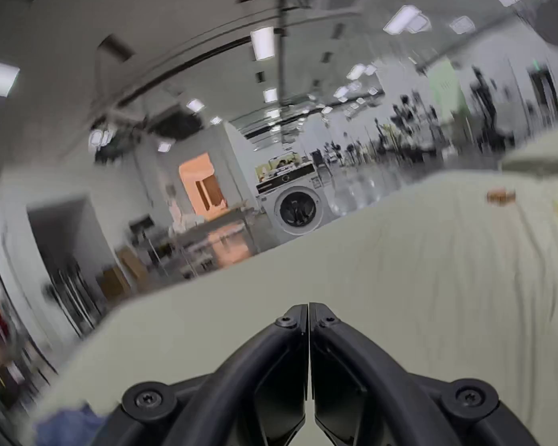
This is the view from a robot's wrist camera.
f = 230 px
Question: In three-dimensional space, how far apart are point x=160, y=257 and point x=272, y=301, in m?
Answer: Approximately 5.985 m.

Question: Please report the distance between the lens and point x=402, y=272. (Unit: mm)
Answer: Approximately 436 mm.

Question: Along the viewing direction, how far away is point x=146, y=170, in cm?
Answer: Approximately 607.3 cm.

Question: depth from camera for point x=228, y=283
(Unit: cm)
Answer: Approximately 83.5 cm.

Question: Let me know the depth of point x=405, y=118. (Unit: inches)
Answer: Approximately 159.6 in.

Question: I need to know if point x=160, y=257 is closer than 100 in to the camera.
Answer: No.

